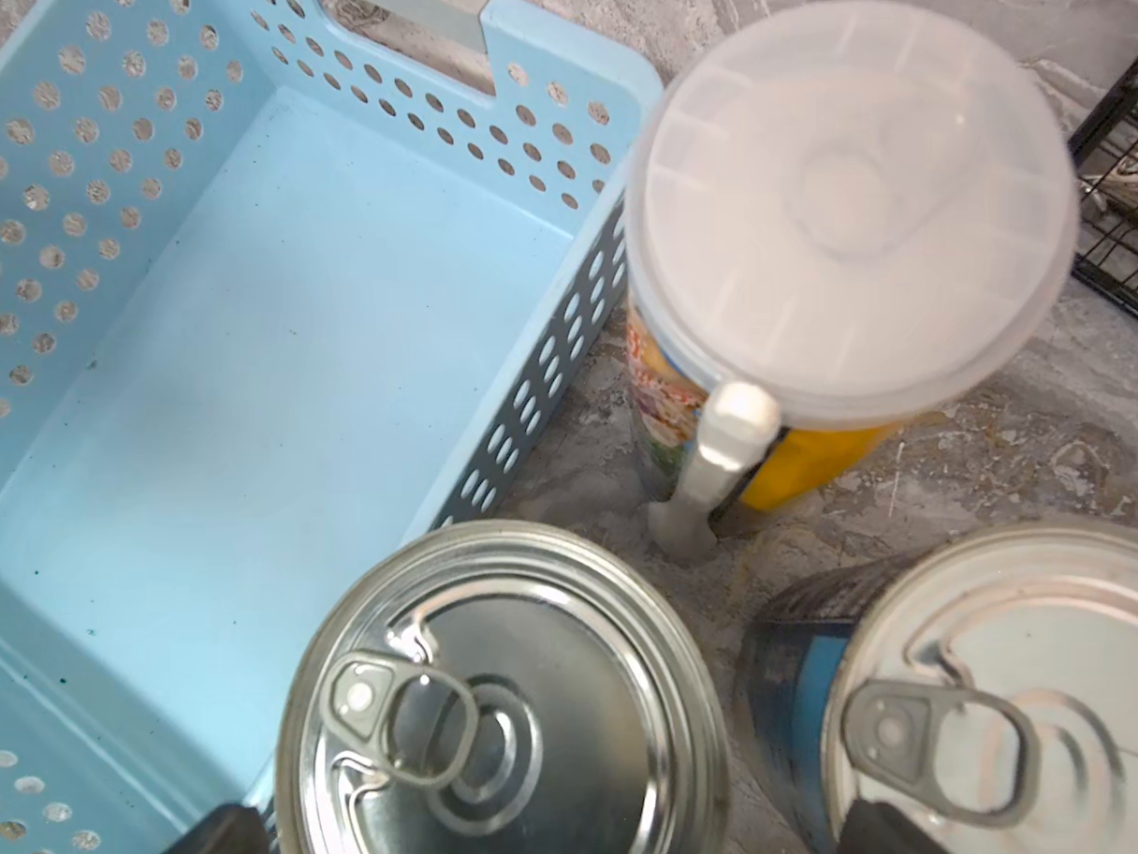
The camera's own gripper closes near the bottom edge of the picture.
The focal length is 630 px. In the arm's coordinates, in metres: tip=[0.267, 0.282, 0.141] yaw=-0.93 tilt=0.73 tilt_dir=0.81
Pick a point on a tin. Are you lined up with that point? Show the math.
Tin: pixel (502, 700)
Spot straight below the gripper: (579, 819)
Error right in the image ~ -0.013 m
Error up in the image ~ 0.017 m
Image right, in the arm's axes = (cos(yaw), sin(yaw)) = (cos(-0.93), sin(-0.93)) = (0.598, -0.802)
Image up, in the arm's axes = (-sin(yaw), cos(yaw)) = (0.802, 0.598)
Move = error right * image right + error up * image up = -0.013 * (0.598, -0.802) + 0.017 * (0.802, 0.598) = (0.006, 0.021) m
New position = tip + move = (0.267, 0.282) + (0.006, 0.021) = (0.273, 0.303) m
Length of the move = sqrt(0.006**2 + 0.021**2) = 0.022 m
Lined up (within 0.02 m)? 0.022 >= 0.02, so no
